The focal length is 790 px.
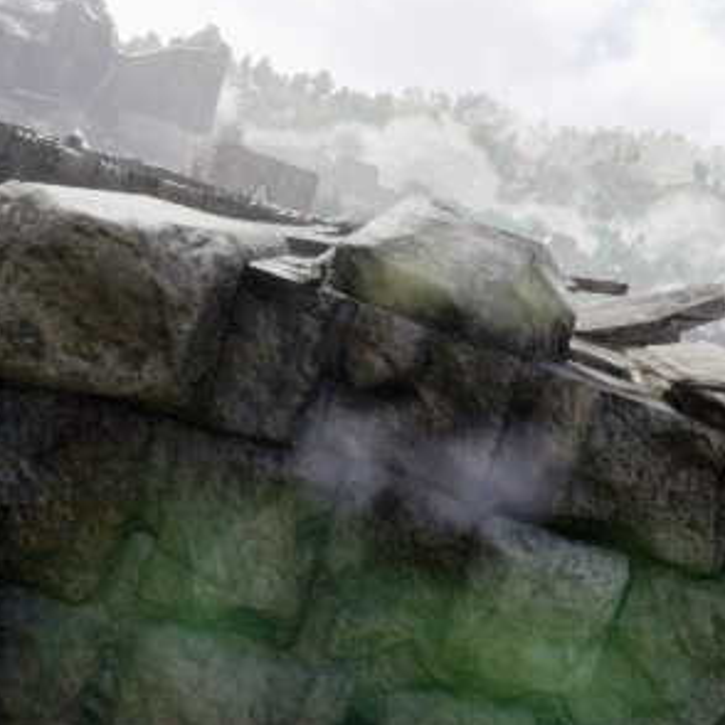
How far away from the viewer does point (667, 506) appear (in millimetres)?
1664

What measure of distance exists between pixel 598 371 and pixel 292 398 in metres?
0.86

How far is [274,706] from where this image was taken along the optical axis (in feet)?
5.77

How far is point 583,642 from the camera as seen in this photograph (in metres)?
1.69

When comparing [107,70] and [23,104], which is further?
[107,70]

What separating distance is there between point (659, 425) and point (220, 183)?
145 ft

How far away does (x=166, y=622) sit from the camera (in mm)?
1737

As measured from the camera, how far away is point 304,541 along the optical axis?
169 centimetres

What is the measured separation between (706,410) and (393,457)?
684 millimetres

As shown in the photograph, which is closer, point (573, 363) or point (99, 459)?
point (99, 459)

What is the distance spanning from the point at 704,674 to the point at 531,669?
1.35 feet

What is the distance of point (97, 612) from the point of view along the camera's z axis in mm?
1740

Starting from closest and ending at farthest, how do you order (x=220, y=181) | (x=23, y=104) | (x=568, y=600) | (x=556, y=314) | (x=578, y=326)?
(x=568, y=600) < (x=556, y=314) < (x=578, y=326) < (x=220, y=181) < (x=23, y=104)

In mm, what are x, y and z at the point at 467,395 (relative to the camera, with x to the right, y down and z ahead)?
(226, 71, 1634)

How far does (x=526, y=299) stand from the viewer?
178 cm

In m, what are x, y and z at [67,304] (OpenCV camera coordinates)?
(-0.54, -0.11, 1.55)

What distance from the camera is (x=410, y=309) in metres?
1.66

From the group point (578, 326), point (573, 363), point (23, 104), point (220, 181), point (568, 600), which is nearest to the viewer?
point (568, 600)

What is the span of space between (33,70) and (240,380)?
8863 centimetres

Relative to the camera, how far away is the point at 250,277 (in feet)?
5.27

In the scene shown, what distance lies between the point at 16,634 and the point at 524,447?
3.73 ft

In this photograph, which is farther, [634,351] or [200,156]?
[200,156]

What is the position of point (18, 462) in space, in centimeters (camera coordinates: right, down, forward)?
(-68, 20, 169)
